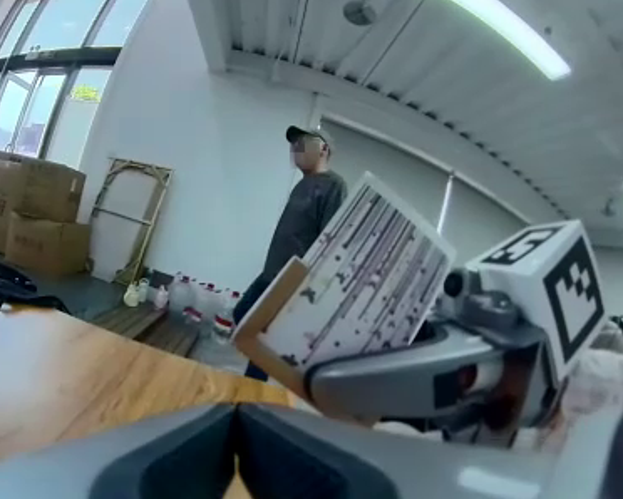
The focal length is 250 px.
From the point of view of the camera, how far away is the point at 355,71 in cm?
243.1

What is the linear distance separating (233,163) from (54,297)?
223.7 cm

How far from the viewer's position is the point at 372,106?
107.07 inches

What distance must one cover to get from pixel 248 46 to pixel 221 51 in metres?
0.397

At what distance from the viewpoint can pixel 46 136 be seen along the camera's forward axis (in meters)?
1.930

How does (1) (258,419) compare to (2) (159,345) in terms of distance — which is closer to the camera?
(1) (258,419)

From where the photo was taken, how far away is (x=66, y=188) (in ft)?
4.358

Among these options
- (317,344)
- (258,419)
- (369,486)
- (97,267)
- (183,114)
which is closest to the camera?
(369,486)

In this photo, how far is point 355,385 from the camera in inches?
4.79

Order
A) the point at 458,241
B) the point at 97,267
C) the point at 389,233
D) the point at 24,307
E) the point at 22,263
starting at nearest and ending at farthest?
the point at 389,233 < the point at 24,307 < the point at 22,263 < the point at 97,267 < the point at 458,241

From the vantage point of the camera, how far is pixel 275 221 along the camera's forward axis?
247.6 centimetres

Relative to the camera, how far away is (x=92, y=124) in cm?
193.7

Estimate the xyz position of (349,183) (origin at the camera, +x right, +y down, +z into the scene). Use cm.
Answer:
(41.5, -70.6, 280.4)

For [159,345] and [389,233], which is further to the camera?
[159,345]

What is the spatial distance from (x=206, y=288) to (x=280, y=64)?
2.440 m

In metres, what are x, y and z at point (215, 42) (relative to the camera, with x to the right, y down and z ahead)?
(-0.707, -1.890, 1.848)

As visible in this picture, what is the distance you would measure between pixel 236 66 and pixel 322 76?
2.931ft

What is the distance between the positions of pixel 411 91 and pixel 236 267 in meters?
2.577

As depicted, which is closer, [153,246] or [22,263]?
[22,263]

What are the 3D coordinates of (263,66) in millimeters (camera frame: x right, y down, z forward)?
(-376, -1937, 2377)

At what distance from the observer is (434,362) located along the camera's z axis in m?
0.124

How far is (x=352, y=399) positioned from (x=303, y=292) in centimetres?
6.4

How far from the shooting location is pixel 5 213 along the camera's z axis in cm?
110.5
